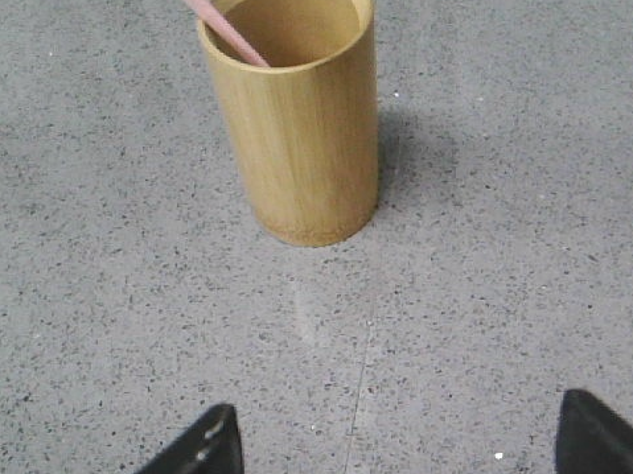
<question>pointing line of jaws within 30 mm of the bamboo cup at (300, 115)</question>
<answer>No.</answer>
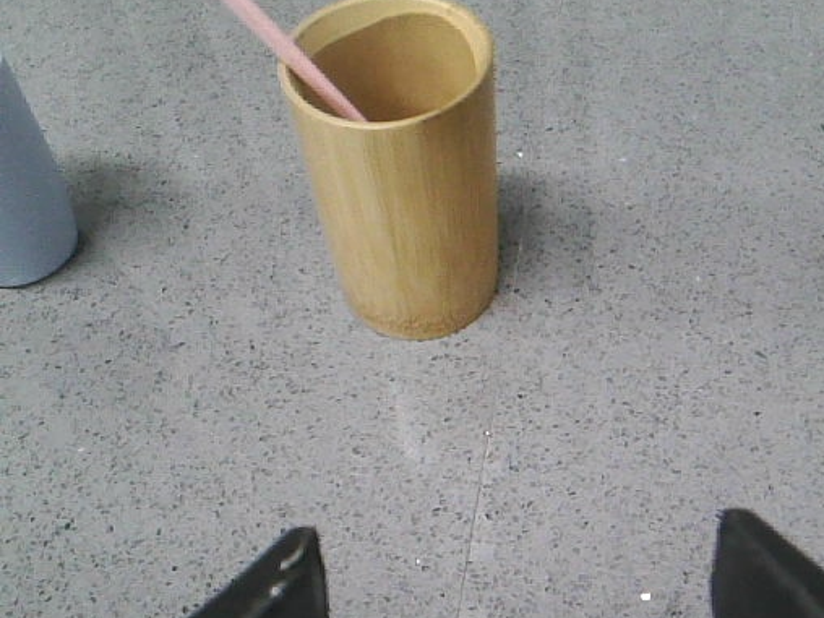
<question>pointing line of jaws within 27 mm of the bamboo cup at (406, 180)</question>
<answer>No.</answer>
